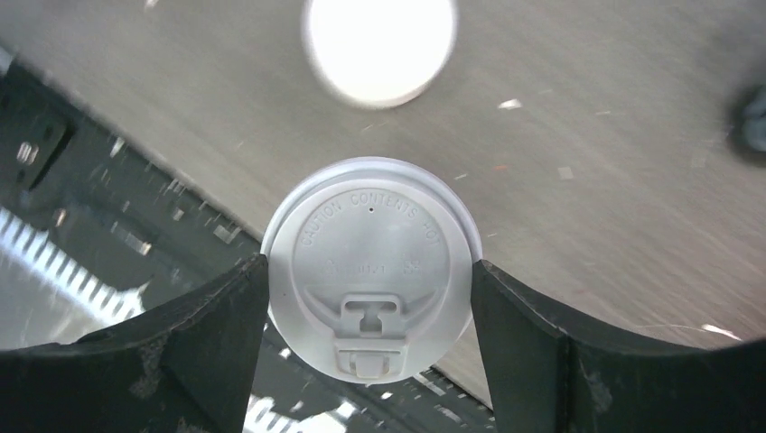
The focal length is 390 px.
The lidded coffee cup is approximately 0.077 m in width.
